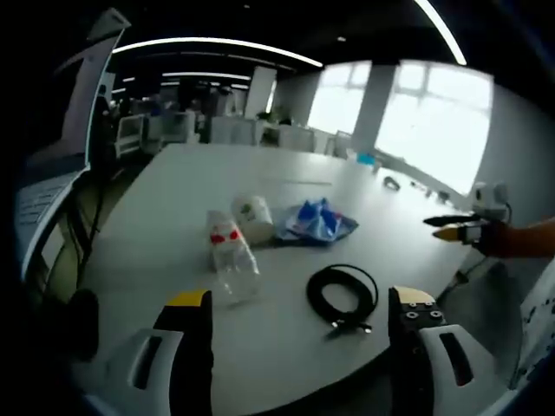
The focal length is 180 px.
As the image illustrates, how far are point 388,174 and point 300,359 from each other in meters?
1.61

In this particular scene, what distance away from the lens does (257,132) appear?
5.110ft

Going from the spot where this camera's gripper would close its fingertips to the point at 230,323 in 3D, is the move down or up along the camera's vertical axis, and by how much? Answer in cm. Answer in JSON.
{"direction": "down", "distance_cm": 8.4}

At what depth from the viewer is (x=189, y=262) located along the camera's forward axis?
24.9 cm

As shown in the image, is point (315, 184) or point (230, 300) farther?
point (315, 184)

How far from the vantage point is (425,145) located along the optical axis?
6.435ft

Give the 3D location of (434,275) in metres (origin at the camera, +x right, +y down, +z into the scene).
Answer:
(0.352, 0.156, 0.348)

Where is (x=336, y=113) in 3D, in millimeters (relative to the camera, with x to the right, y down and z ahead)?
(896, -2143, 3438)

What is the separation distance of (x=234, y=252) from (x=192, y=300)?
0.505ft

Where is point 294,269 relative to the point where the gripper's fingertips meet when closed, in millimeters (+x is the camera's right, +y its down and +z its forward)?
(2, 43, 171)

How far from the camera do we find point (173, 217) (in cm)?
32.9

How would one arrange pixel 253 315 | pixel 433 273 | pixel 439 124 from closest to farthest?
pixel 253 315 → pixel 433 273 → pixel 439 124

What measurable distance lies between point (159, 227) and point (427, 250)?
2.275ft

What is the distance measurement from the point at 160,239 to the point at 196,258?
8.8 centimetres

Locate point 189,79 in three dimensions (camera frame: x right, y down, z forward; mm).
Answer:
(-1811, -2308, 2135)

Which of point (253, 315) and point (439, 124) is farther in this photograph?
point (439, 124)

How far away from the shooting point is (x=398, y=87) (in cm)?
210.7

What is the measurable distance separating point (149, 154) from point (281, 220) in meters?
3.60

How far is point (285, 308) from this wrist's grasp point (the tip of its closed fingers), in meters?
0.13

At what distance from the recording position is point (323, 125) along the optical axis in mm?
3858

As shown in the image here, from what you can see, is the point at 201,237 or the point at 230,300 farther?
the point at 201,237

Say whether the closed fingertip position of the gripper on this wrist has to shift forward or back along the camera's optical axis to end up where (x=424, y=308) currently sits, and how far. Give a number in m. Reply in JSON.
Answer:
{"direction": "back", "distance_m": 0.053}

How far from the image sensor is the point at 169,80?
9.728 feet

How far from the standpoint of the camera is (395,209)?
693 millimetres

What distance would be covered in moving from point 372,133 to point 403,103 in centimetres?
80.7

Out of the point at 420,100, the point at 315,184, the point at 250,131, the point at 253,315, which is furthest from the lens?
the point at 420,100

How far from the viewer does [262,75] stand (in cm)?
435.3
